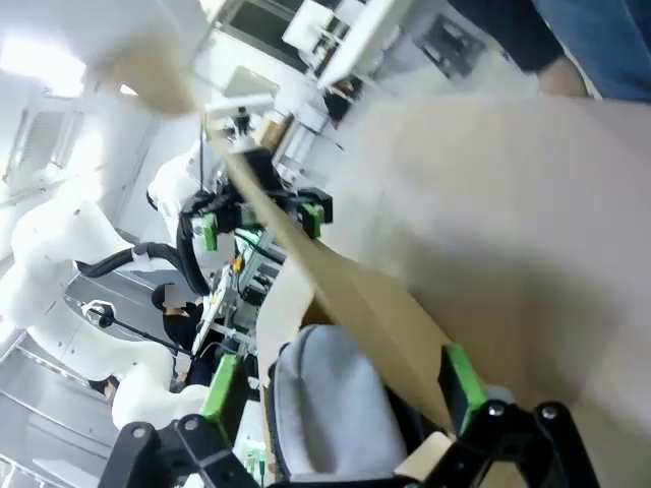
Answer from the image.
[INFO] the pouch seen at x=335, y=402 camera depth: 284 mm
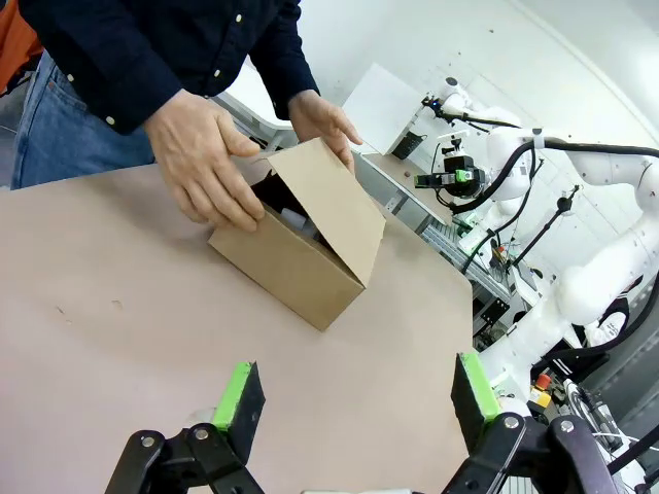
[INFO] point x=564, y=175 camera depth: 2839 mm
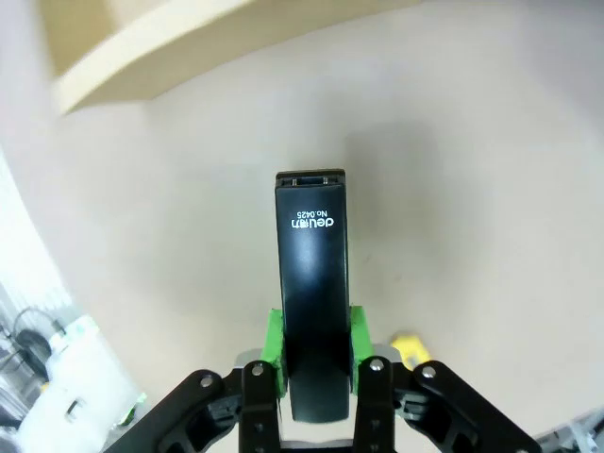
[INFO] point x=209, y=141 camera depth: 208 mm
